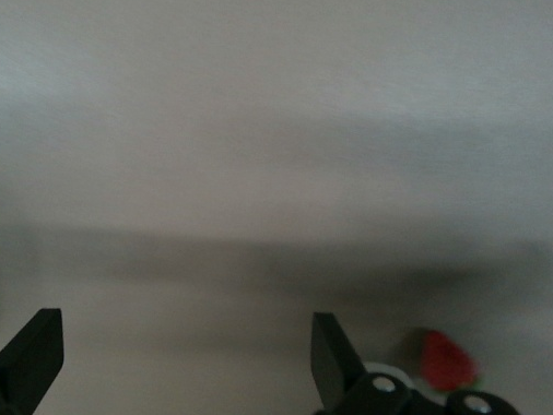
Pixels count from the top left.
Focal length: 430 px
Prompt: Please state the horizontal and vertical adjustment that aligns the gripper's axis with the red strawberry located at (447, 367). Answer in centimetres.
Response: Shift 15.2 cm right and 6.2 cm down.

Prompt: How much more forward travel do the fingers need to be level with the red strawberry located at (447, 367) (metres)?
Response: About 0.086 m, forward only.

